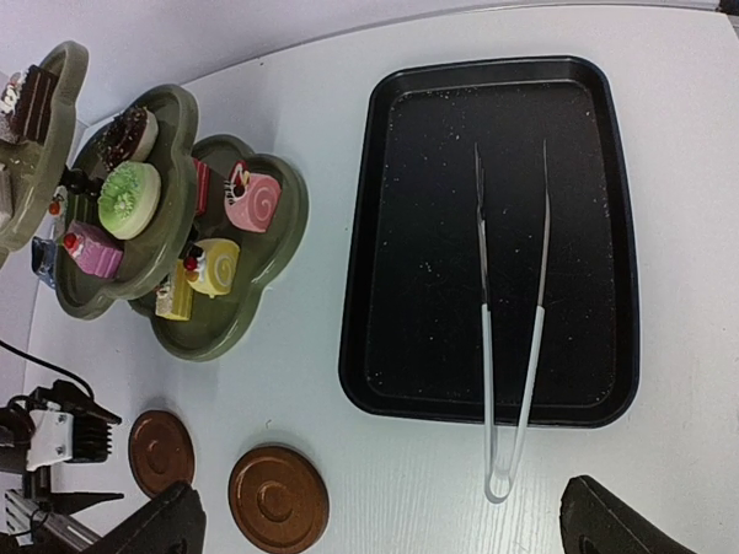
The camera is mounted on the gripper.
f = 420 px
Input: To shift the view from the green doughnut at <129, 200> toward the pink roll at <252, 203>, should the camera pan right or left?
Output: right
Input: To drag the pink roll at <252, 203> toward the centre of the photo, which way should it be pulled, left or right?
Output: right
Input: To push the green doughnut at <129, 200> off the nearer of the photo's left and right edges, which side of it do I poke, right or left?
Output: right
